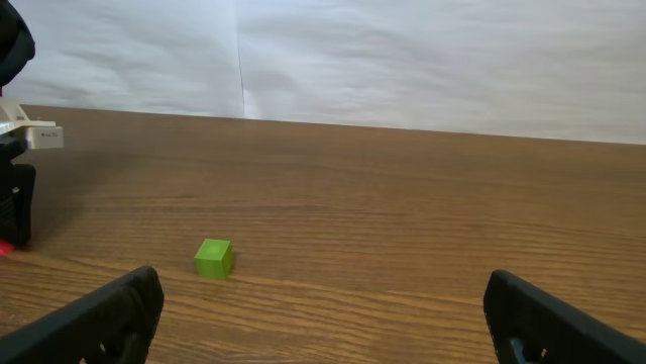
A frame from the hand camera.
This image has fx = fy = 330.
measured fingertip distance to the green cube ... 23 centimeters.
